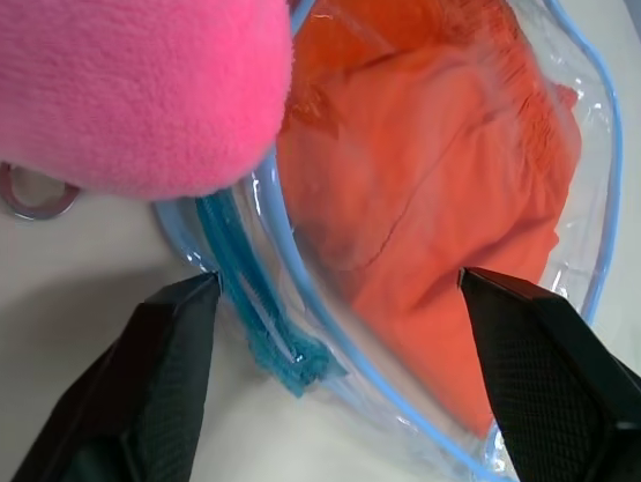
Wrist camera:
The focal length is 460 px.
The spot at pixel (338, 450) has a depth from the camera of 5.0 inches.
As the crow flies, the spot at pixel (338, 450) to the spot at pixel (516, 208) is 4.5 inches.
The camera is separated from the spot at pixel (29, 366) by 3.3 inches.
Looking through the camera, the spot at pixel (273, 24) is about 2.8 inches away.
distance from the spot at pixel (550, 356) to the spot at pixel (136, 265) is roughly 3.3 inches
